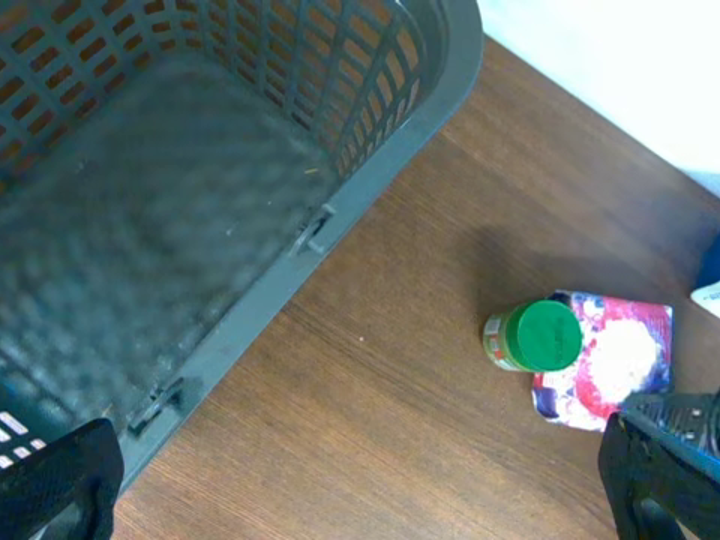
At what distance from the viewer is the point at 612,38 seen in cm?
50.8

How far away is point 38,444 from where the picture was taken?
0.405 m

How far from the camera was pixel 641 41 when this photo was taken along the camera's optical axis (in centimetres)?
49.3

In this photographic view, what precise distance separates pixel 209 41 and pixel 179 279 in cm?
23.6

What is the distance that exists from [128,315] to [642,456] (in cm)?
45.4

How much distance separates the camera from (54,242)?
452 mm

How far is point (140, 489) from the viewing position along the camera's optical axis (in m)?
0.446

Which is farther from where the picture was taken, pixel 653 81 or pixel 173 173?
pixel 653 81

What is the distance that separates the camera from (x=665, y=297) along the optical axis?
1.851 feet

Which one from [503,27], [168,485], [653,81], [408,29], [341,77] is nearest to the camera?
[408,29]

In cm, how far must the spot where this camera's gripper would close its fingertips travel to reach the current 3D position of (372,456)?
41.6

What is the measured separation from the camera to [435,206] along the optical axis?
0.544 metres

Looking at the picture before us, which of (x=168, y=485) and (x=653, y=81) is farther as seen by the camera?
(x=653, y=81)

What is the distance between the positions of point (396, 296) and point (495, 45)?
338mm

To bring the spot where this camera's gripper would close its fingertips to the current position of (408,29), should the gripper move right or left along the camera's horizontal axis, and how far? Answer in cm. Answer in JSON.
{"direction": "right", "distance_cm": 2.8}

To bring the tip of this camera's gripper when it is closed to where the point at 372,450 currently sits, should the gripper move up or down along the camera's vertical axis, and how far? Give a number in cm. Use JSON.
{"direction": "down", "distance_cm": 14.6}

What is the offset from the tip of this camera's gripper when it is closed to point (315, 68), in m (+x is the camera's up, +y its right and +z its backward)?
(0.198, -0.036, -0.301)

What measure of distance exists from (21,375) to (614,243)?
62.6 centimetres

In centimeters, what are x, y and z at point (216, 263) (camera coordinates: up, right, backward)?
(0.6, -13.7, -47.0)

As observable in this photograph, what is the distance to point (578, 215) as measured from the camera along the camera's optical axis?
56.8 cm

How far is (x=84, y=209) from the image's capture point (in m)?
0.461

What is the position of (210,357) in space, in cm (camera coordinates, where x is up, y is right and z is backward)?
(-3.9, -6.6, -21.7)

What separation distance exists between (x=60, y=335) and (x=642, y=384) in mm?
553

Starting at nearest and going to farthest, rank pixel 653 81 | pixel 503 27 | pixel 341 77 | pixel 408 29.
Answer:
pixel 408 29 → pixel 341 77 → pixel 653 81 → pixel 503 27

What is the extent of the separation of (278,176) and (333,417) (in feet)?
0.814

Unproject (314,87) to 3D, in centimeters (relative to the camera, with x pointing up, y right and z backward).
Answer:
(15.9, -4.0, -42.5)

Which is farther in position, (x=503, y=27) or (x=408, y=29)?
(x=503, y=27)
